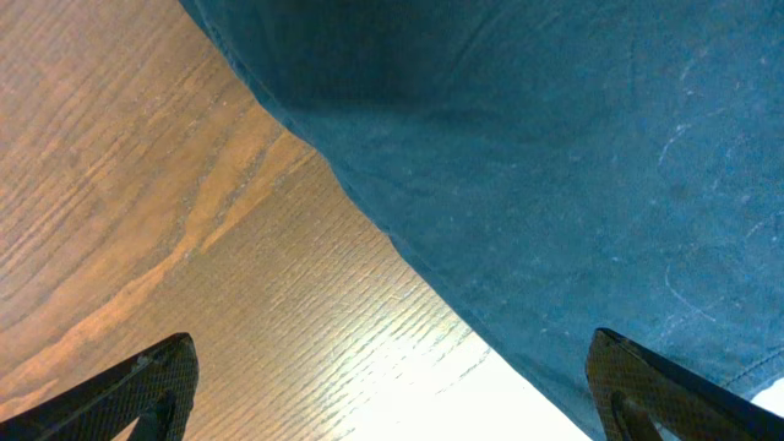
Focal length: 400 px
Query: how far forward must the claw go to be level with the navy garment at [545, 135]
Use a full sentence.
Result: Measured along the approach axis, the fingertips are short of the navy garment at [545, 135] by 5.9 in.
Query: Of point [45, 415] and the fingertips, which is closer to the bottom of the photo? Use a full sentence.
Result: Point [45, 415] is nearer the bottom of the photo than the fingertips.
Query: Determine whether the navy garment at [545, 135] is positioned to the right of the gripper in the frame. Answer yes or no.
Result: yes
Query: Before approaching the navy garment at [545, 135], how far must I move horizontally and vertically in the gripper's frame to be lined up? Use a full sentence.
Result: The sideways and vertical offset from the gripper's axis to the navy garment at [545, 135] is 3.4 in to the right and 0.9 in up.
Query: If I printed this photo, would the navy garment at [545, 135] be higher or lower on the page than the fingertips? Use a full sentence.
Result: The navy garment at [545, 135] is higher in the photo.
